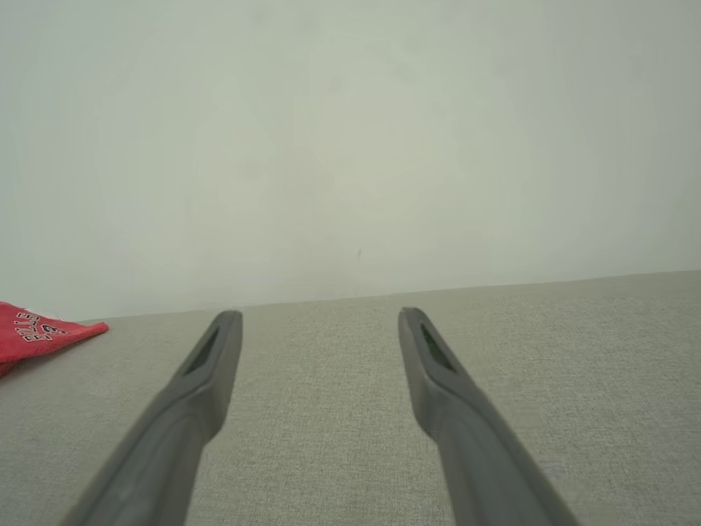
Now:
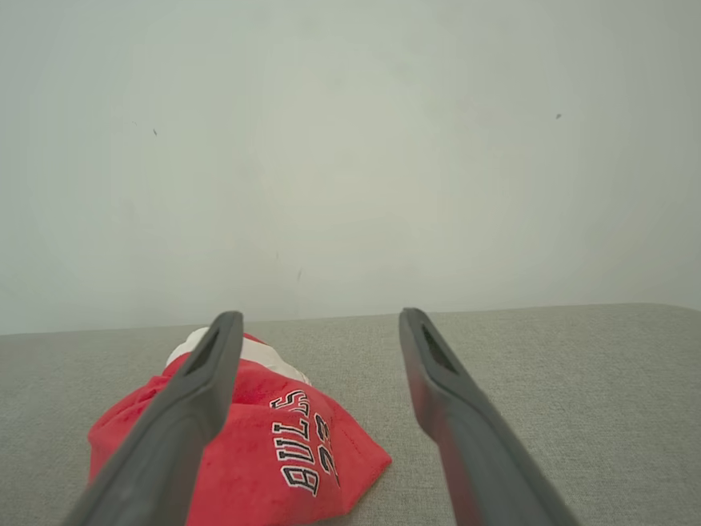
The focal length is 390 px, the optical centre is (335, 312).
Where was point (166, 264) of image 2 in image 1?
[228, 248]
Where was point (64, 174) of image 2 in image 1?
[129, 164]
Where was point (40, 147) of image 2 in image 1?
[105, 139]
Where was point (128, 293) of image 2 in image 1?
[193, 278]
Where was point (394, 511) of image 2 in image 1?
hidden
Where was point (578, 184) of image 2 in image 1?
[668, 139]
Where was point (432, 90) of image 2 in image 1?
[501, 47]
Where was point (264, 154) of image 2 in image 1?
[323, 130]
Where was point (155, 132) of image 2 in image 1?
[214, 115]
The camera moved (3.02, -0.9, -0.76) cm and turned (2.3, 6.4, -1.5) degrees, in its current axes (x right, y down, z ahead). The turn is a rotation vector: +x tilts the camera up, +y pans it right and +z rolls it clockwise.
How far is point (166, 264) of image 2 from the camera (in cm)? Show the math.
Match in image 1: (228, 248)
Lens distortion: small
With the camera's turn undone = (228, 248) rotated by (-2.3, -6.4, 1.5) degrees = (182, 258)
Disparity in x = 182 − 166 = 16 px
Pixels from centre = 182 − 335 = -153 px
Depth = (focal length × move right − pixels from centre × move ahead) ÷ disparity = (390 × 3.02 − (-153) × (-0.76)) ÷ 16 = (1177.8 − 116.28) ÷ 16 = 1061.52 ÷ 16 = 66.3 cm
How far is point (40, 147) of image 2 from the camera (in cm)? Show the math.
Match in image 1: (105, 139)
Lens distortion: too large to triangulate
Depth ≈ 61.5 cm
